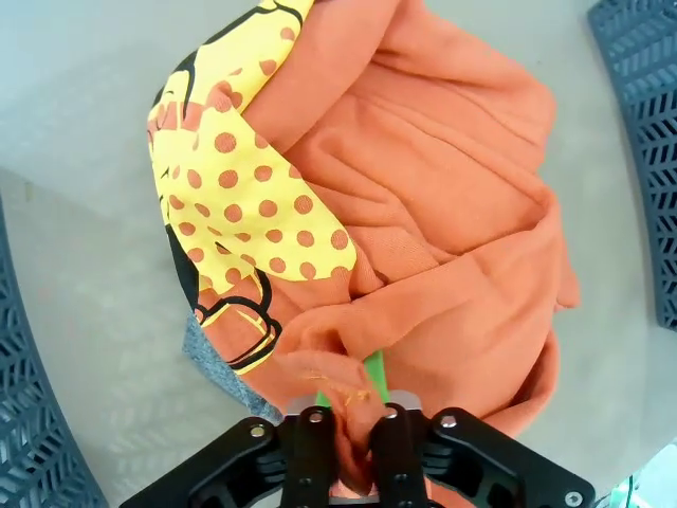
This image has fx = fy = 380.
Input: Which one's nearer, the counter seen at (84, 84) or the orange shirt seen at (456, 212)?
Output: orange shirt
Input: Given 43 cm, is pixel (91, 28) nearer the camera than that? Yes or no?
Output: Yes.
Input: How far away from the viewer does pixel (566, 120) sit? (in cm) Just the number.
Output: 22.0
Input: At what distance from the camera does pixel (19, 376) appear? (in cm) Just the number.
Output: 17.1
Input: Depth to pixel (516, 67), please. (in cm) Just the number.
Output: 16.1
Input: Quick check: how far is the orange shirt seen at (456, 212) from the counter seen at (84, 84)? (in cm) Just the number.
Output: 23.3
